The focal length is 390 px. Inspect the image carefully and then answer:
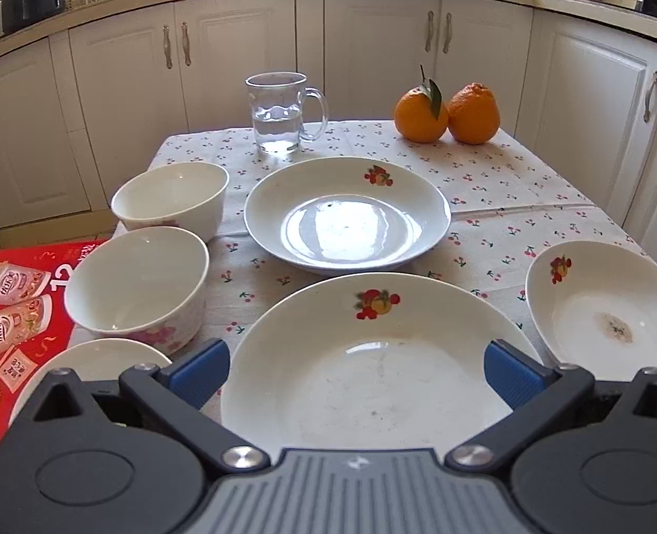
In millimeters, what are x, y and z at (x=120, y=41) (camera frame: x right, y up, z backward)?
(-661, 681, -932)

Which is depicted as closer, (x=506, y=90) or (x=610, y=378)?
(x=610, y=378)

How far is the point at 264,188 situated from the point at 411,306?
188 millimetres

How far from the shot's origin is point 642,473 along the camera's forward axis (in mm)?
43

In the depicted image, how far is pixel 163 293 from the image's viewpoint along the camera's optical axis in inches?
11.22

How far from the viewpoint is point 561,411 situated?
7.1cm

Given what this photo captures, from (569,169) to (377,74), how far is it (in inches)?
27.95

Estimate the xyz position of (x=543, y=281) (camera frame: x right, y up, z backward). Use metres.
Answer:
(0.167, -0.012, -0.272)

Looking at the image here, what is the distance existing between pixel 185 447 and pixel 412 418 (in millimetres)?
172

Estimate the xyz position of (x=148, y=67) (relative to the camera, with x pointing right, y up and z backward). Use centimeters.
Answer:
(-57.6, 60.8, -101.1)

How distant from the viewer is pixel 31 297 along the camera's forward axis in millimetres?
328

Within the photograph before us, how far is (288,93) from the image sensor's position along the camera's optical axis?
44.4cm

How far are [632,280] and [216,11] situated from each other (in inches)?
46.80

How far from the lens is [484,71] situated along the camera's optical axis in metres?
1.17

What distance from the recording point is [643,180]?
769mm

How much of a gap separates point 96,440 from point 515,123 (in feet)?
5.22

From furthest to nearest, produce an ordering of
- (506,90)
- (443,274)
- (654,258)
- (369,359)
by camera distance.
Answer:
(506,90), (654,258), (443,274), (369,359)

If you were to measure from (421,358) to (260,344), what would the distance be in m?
0.10

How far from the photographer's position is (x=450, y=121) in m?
0.52

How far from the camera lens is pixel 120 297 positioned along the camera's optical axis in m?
0.27

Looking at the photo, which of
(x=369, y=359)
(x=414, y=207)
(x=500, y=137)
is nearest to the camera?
(x=369, y=359)

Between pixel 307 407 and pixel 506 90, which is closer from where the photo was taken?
pixel 307 407
